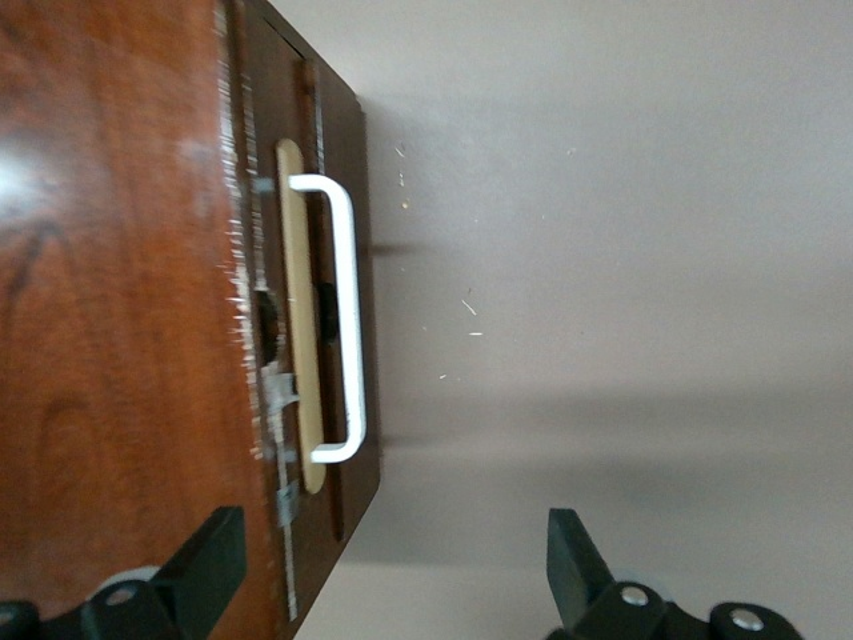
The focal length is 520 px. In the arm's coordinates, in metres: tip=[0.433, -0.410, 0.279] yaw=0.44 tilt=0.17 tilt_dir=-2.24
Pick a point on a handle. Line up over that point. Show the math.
Handle: pixel (327, 454)
Going straight down, the gripper lands at: (468, 344)
Offset right in the image ≈ -0.070 m
Offset up in the image ≈ -0.034 m
Image right, in the arm's axes = (cos(yaw), sin(yaw)) = (cos(0.44), sin(0.44)) = (0.905, 0.426)
Image up, in the arm's axes = (-sin(yaw), cos(yaw)) = (-0.426, 0.905)
Move = offset right × image right + offset up × image up = -0.070 × (0.905, 0.426) + (-0.034) × (-0.426, 0.905) = (-0.049, -0.061) m
Goal = tip + move = (0.433, -0.410) + (-0.049, -0.061) = (0.384, -0.471) m
Length of the move = √((-0.049)² + (-0.061)²) = 0.078 m
Lined up before the move (within 0.02 m)? 0.078 ≥ 0.02, so no
